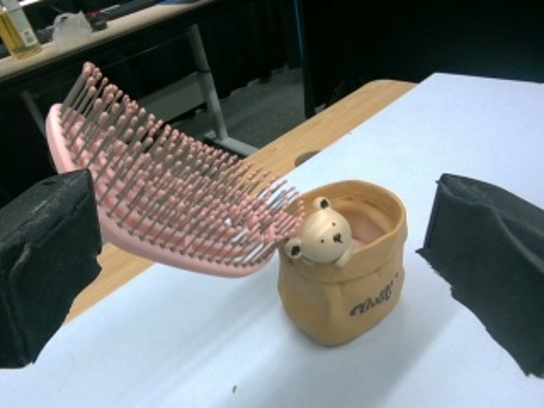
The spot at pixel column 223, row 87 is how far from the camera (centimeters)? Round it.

About 230 centimeters

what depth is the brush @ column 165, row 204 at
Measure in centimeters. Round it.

About 14 centimeters

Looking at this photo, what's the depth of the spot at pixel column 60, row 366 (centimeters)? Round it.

About 26 centimeters

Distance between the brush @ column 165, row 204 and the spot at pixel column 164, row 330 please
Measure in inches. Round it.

About 7 inches

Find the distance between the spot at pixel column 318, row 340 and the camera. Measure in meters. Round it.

About 0.24 meters

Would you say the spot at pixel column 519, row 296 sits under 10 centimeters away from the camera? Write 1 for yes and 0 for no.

1

